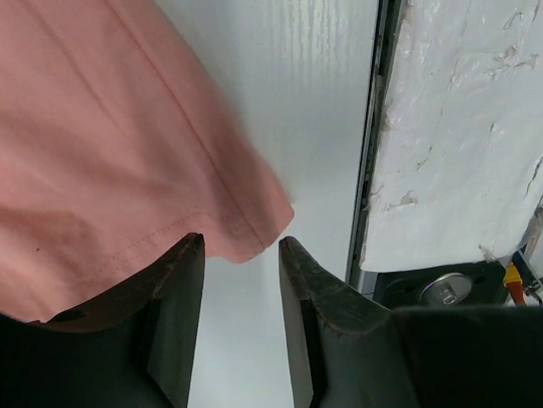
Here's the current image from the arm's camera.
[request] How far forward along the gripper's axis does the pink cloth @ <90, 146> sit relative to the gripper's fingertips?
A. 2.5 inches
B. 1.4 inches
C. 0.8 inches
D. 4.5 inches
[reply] C
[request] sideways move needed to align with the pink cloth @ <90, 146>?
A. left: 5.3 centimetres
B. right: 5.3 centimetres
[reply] A
